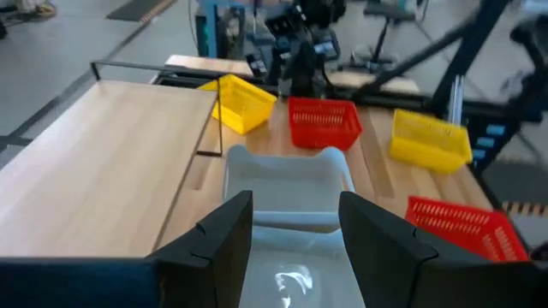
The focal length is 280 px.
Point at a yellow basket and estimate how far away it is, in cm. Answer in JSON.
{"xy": [438, 154], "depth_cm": 55.2}
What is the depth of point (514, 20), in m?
0.752
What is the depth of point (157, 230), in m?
0.270
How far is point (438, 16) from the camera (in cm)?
248.2
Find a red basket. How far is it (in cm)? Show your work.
Position in the image: (324, 121)
Endpoints: (290, 121), (361, 126)
Apparent span = √((361 - 290)² + (126 - 121)²) = 71 px
Actual span ≈ 16.1 cm
Depth = focal length × actual span / apparent span = 280 × 16.1 / 71 = 63.5 cm
